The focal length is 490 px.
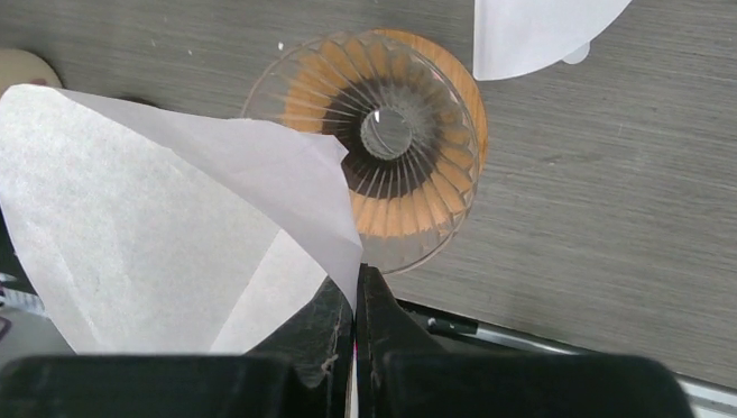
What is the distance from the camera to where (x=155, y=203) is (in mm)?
139

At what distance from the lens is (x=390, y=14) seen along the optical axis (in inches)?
13.89

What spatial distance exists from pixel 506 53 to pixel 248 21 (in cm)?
19.8

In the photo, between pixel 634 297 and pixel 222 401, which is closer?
pixel 222 401

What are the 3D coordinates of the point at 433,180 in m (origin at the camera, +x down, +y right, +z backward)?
(-0.014, 0.031, -0.232)

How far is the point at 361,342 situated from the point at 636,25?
32.6 cm

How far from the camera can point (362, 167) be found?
0.797 feet

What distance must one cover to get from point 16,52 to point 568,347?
0.535 m

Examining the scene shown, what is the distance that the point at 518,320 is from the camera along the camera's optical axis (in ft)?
1.330

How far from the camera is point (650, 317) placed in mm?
378

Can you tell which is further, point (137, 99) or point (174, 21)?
point (137, 99)

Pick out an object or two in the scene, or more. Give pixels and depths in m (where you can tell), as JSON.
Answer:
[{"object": "coffee filter", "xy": [145, 226]}, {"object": "dripper", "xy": [414, 158], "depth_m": 0.236}]

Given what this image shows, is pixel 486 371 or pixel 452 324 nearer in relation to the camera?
pixel 486 371

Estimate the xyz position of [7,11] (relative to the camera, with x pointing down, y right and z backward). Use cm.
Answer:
(-17.5, -32.2, -42.7)

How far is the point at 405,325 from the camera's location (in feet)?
0.305

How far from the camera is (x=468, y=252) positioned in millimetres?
397

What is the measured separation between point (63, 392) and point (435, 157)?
20.8 cm

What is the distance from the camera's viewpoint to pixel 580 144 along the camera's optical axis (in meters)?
0.350
